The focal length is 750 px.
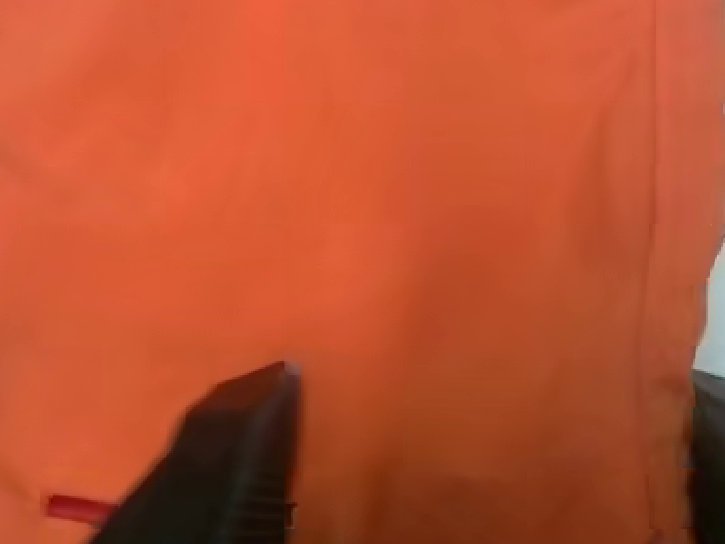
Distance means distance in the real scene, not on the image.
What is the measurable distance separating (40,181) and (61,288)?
20 mm

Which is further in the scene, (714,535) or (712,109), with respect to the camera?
(712,109)

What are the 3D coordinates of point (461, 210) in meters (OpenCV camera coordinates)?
(0.014, -0.009, 0.105)

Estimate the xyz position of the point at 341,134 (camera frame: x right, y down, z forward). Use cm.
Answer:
(-0.3, -2.1, 11.7)

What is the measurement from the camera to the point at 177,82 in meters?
0.128

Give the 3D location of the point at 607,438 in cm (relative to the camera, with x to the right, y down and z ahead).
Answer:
(2.8, 1.9, 8.3)

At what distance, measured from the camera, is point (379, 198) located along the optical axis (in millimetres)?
110

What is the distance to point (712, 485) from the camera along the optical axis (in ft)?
0.233

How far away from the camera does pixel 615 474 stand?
0.081 m

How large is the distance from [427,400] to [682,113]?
0.170 feet

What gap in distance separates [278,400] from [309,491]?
0.018 meters

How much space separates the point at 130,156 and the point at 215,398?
0.054 metres

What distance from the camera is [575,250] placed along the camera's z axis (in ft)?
0.313

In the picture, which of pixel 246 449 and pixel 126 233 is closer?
pixel 246 449

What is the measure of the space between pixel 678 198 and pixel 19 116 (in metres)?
0.105

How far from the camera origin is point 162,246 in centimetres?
11.5

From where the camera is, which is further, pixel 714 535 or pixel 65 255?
pixel 65 255

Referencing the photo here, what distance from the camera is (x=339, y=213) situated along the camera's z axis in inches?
4.38

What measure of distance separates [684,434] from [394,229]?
0.159ft

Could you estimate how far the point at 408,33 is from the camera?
4.75 inches

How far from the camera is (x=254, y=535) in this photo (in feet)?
0.234
